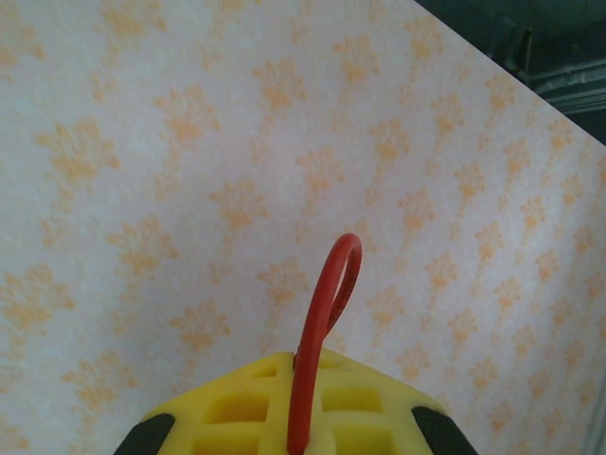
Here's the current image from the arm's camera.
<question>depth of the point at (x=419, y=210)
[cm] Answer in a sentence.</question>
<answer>The point at (x=419, y=210) lies at roughly 45.8 cm from the camera.</answer>
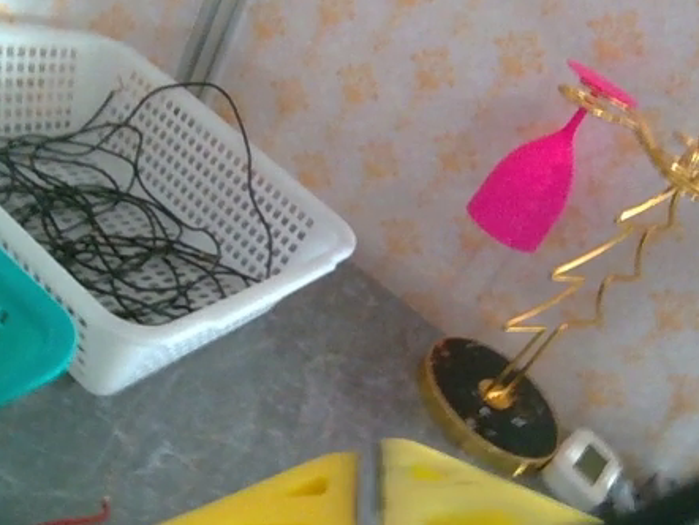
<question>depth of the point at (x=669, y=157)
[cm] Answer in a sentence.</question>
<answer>The point at (x=669, y=157) lies at roughly 46.9 cm from the camera.</answer>
